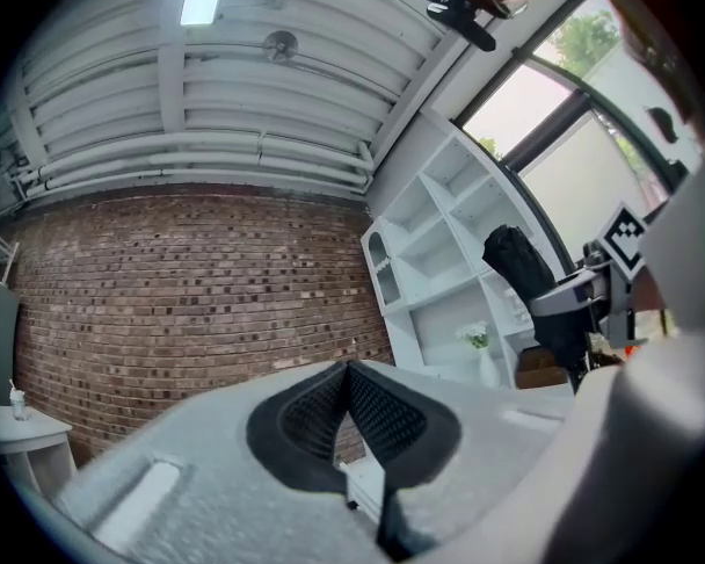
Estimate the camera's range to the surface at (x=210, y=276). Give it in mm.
900 mm.

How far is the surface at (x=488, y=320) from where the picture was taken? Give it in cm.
82.6 cm.

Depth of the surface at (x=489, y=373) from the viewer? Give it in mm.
601 mm.

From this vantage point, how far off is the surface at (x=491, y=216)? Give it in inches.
29.1 in.

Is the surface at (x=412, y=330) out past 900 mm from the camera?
Yes.

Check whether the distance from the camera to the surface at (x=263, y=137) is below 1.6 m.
Yes.

